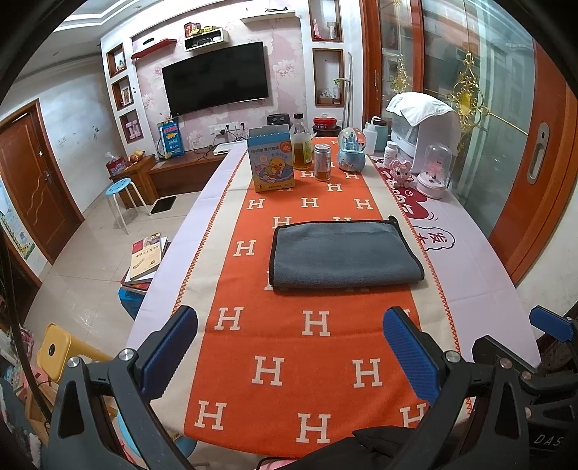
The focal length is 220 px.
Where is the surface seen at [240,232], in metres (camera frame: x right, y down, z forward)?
(-0.116, -0.031, 0.533)

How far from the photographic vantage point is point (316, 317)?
1.177ft

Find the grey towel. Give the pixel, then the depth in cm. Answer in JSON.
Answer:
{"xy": [345, 253], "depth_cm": 44.2}

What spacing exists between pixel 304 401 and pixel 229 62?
246.3 cm

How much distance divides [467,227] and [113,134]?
375.9cm

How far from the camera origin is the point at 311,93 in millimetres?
1789

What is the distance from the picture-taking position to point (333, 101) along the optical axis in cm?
185.6

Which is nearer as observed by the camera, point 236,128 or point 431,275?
point 431,275

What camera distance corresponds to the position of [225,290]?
411 millimetres

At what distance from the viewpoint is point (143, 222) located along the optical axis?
195.1cm

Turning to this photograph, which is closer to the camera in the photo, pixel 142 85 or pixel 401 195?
pixel 401 195

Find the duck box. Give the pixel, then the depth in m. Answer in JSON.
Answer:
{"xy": [272, 163], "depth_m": 0.604}

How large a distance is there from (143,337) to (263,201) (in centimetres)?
46.5

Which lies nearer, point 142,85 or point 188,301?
point 188,301

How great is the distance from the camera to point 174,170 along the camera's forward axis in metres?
2.052

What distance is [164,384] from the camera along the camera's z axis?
0.220 ft

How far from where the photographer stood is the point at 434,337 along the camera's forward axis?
29.9 cm

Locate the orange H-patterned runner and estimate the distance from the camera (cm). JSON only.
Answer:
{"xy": [311, 325], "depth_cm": 34.8}

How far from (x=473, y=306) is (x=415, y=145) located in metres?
0.567

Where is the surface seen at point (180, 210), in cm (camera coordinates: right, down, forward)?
(-107.5, -34.5, 202.3)
